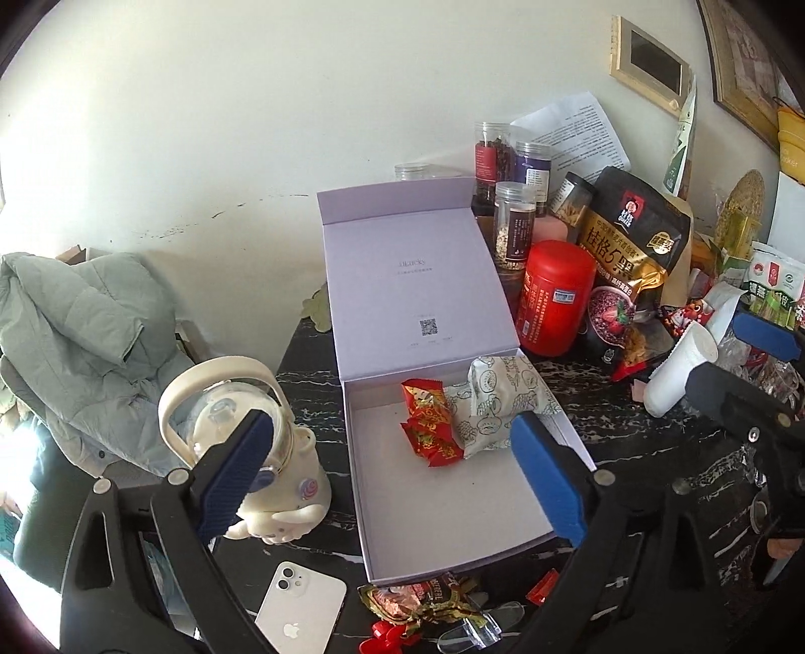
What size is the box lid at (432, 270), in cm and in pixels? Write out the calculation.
Actual size ~ 22.4 cm
Edge pixels: (328, 287), (492, 261)
Apparent size = sqrt((492 - 328)**2 + (287 - 261)**2) = 166 px
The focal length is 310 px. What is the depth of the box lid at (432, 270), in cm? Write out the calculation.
Depth = focal length * actual size / apparent size = 310 * 22.4 / 166 = 41.8 cm
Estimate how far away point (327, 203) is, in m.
0.393
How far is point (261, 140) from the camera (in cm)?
46.8
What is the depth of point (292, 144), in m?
0.475
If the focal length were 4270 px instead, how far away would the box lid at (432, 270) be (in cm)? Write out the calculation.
Depth = focal length * actual size / apparent size = 4270 * 22.4 / 166 = 576.2 cm
